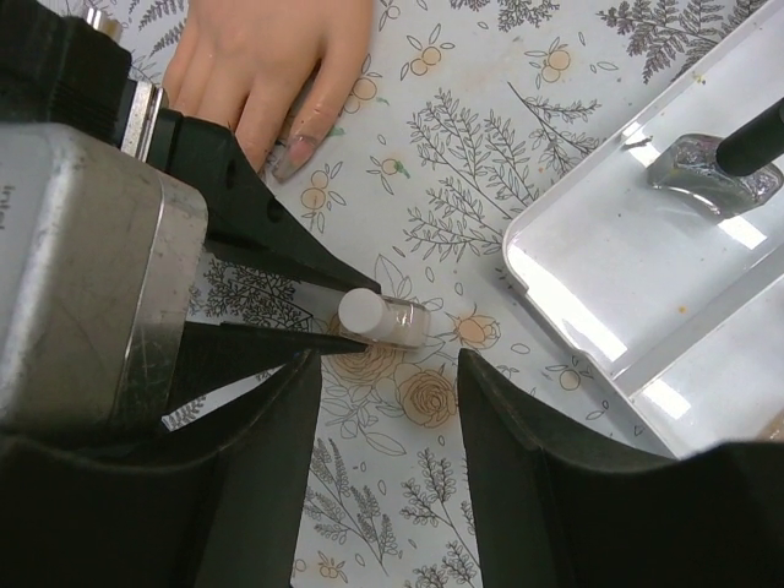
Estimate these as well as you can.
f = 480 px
Query: What's the z-distance of the small white round cap at (365, 315) from the camera in centimetres?
Result: Looks like 16.4 centimetres.
Query: Tell me if the white tray at (665, 293) is further right than the fingers.
Result: Yes
Query: What's the horizontal offset of the small white round cap at (365, 315) from the tool tip in this view in centimetres?
Result: Approximately 0.8 centimetres left.
